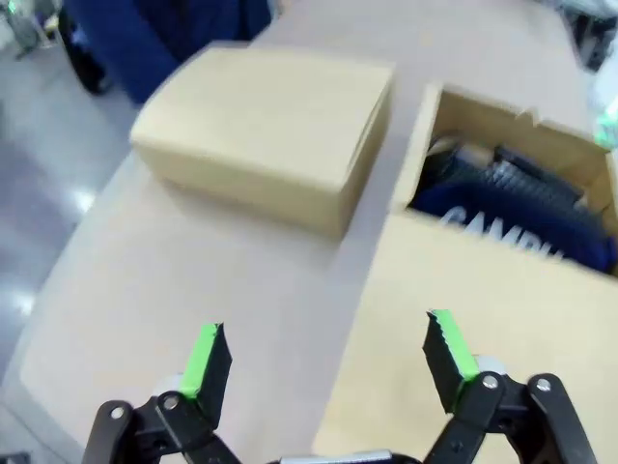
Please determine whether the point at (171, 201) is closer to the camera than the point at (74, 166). Yes
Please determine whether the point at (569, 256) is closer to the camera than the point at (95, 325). Yes
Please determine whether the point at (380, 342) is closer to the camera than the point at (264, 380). Yes
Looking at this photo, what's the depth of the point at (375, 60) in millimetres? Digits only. 499
